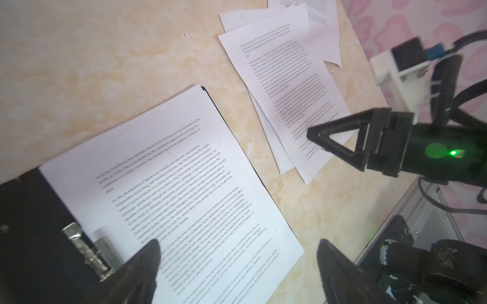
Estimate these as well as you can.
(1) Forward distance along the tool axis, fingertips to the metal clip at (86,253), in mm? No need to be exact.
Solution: about 64 mm
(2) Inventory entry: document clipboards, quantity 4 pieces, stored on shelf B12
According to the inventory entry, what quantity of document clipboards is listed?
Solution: 4 pieces
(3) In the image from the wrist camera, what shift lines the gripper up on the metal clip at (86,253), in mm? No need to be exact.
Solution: left 169 mm and down 94 mm
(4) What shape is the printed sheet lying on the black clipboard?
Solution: Rectangular
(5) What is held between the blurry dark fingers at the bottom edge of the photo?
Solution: Nothing
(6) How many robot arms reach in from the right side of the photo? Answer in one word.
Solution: One
